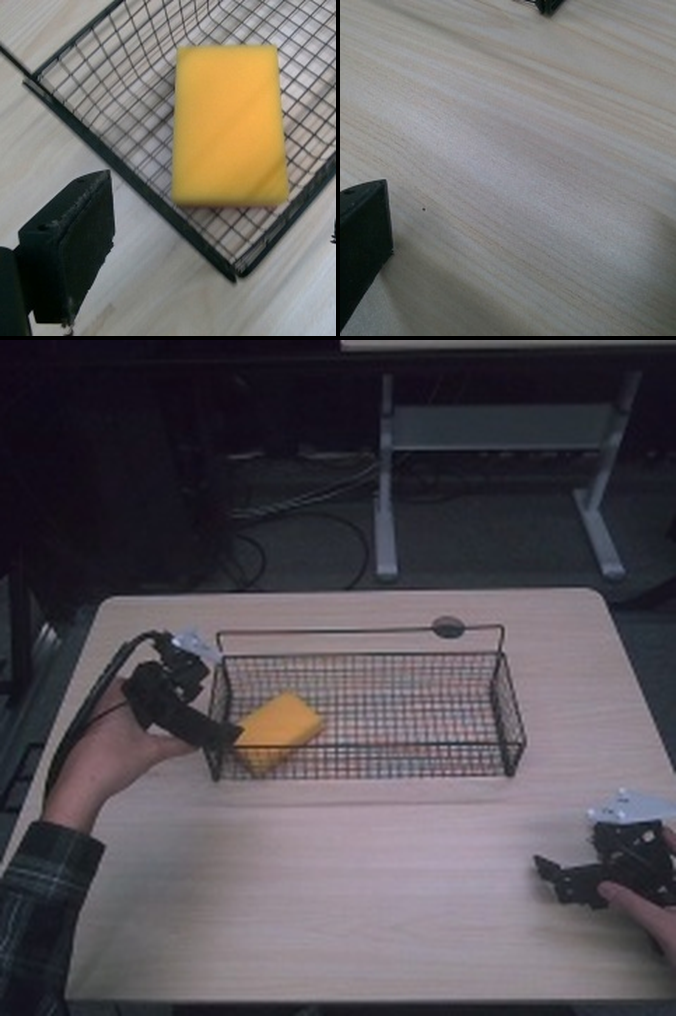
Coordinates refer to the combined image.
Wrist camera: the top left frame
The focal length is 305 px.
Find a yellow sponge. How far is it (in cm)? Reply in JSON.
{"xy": [227, 125], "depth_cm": 18.8}
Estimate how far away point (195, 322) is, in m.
0.194
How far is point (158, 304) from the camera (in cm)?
19.8
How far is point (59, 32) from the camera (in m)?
0.258
